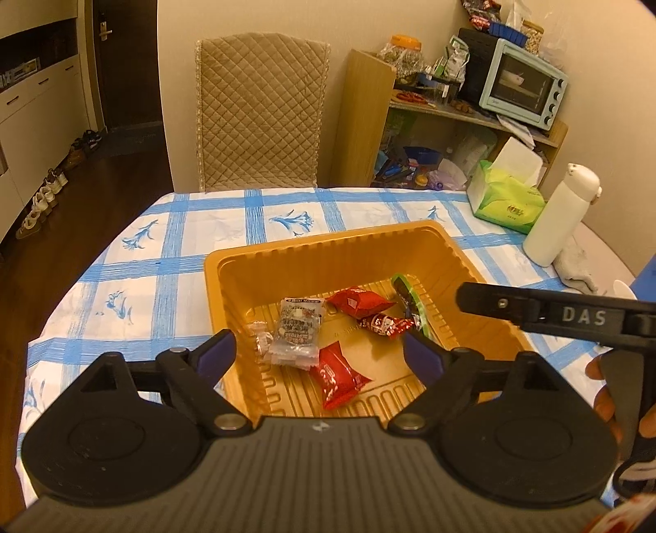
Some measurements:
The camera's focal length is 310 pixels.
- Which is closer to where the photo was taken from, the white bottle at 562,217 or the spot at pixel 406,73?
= white bottle at 562,217
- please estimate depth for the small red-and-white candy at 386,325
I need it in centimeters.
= 29.9
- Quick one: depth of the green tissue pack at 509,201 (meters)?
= 0.462
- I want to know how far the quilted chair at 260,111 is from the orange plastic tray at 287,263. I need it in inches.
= 31.8
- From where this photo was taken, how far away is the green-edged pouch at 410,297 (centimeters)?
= 31.5
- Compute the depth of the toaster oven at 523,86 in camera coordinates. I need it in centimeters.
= 88.4
